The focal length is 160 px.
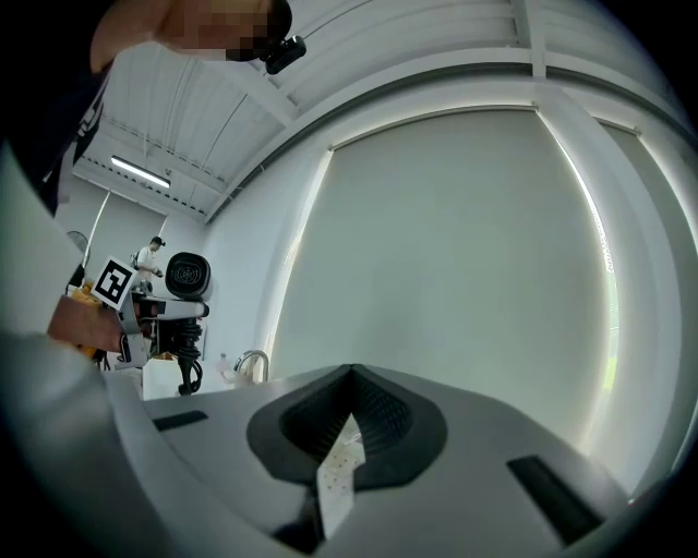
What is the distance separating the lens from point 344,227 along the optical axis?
88.9cm

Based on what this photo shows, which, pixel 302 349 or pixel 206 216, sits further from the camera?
pixel 206 216

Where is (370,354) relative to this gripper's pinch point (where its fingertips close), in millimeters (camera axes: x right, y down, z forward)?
(84, 248, 515)

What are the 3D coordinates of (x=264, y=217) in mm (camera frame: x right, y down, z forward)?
(-665, -477, 1139)

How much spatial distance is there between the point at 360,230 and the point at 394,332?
520 mm

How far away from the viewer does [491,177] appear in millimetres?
532

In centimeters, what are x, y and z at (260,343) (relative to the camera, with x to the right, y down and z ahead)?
(-51.3, 36.5, 82.8)

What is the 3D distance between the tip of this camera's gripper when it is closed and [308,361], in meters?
0.780

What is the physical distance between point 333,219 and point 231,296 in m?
0.963

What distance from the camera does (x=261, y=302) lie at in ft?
2.768

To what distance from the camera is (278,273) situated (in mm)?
926

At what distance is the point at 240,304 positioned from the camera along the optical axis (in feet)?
3.212

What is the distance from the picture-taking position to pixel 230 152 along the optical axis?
1.532 metres

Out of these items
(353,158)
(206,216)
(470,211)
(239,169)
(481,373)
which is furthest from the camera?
(206,216)

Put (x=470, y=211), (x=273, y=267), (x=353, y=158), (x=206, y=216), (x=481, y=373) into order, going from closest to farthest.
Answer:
(x=481, y=373), (x=470, y=211), (x=273, y=267), (x=353, y=158), (x=206, y=216)

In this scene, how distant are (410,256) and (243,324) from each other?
100.8 cm

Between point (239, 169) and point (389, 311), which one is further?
point (239, 169)

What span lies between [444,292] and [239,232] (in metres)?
1.743

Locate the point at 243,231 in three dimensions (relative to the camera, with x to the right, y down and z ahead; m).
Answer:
(-0.991, -0.442, 1.336)

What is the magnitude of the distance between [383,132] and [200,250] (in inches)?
170.40

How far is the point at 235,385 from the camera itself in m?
0.636

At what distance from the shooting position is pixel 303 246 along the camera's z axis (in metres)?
1.021

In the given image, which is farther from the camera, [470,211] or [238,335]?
[238,335]

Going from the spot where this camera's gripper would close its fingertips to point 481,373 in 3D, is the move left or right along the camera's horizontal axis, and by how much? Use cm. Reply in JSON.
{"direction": "right", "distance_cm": 42.6}

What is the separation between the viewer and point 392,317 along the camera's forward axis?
619 mm

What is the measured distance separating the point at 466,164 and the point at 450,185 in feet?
0.560

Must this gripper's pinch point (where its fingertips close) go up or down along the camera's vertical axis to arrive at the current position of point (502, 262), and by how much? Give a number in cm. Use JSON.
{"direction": "up", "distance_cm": 11.4}
